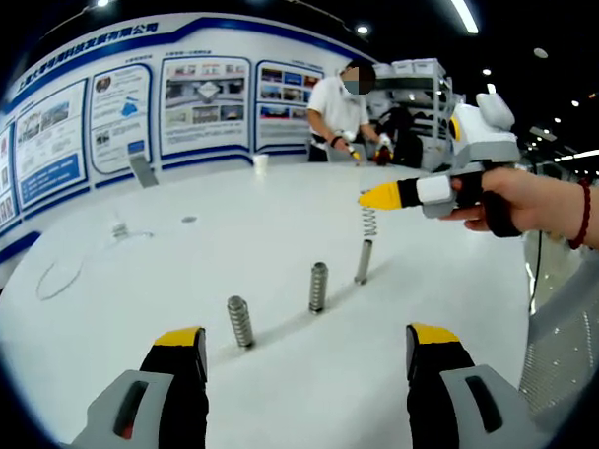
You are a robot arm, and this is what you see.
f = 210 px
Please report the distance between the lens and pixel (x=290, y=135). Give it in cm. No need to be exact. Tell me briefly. It's 240cm away.
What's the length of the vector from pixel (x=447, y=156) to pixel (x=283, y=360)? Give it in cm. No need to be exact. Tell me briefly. ~281cm
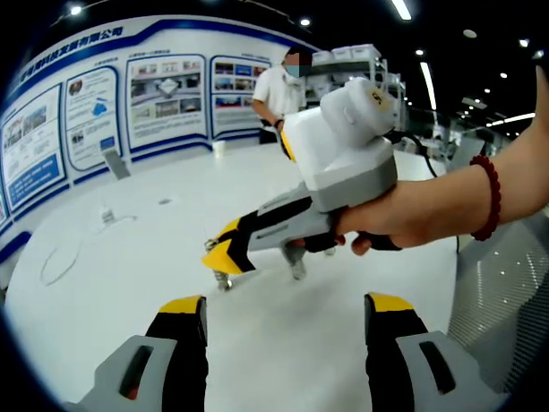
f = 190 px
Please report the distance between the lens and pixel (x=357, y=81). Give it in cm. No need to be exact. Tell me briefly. It's 8cm away.
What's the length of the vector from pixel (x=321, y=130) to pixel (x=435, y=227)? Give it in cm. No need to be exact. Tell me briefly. ~11cm
